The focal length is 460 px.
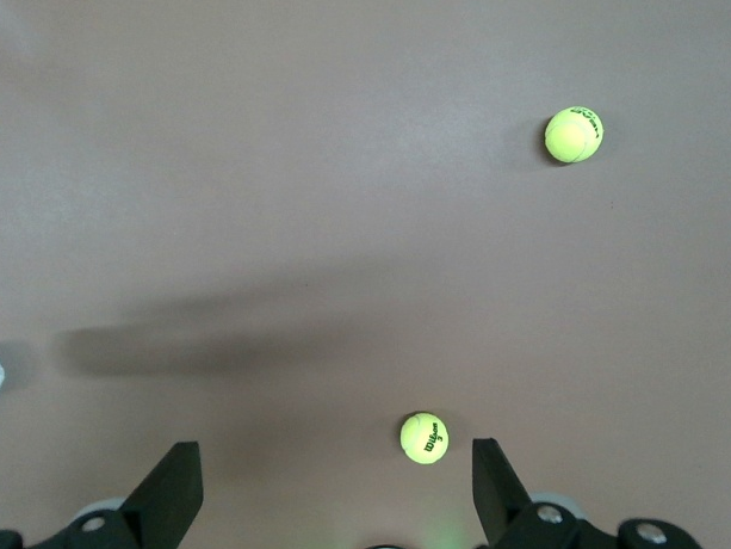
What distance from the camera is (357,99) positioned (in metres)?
0.608

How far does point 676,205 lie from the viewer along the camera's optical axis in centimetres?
61.6

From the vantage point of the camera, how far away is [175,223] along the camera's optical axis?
2.128 feet

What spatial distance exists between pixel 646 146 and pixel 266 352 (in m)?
0.595

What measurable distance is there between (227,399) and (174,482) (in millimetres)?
601

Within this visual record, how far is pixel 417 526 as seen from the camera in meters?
0.721

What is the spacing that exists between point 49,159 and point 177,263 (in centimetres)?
22.3

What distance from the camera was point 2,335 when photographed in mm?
689

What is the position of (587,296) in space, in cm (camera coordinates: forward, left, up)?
(64.3, -31.1, -3.1)

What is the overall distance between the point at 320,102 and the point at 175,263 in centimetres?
30.3

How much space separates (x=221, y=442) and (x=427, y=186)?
1.618 feet

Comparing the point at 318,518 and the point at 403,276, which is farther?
the point at 318,518

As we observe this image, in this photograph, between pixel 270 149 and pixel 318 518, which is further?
pixel 318 518

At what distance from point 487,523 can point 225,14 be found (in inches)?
25.65

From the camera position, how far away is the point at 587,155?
22.53 inches

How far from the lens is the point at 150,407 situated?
2.303ft

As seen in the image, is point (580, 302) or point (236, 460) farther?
point (236, 460)

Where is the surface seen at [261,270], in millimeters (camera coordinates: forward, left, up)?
(656, 147, 6)

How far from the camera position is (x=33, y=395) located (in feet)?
2.315

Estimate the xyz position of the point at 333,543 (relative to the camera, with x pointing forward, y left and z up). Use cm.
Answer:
(73.3, 5.2, -43.2)

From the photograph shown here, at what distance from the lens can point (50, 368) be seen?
0.696m
